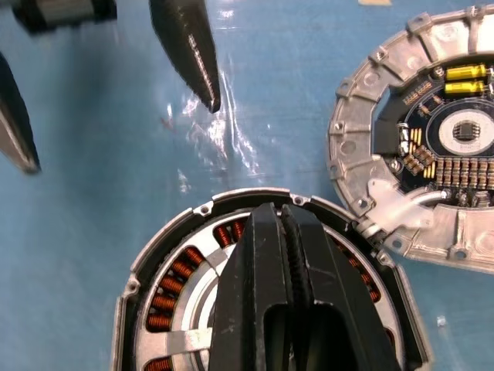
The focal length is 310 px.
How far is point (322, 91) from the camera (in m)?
0.193
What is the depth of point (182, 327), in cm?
10.2
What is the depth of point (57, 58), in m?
0.200
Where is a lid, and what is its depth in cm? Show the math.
Pixel: (411, 134)
Opposite edges: (411, 20), (411, 257)
Span in pixels = 257 - 20 = 237 px
Actual span ~ 8.8 cm
Depth = focal length * actual span / span in pixels = 310 * 8.8 / 237 = 11.5 cm
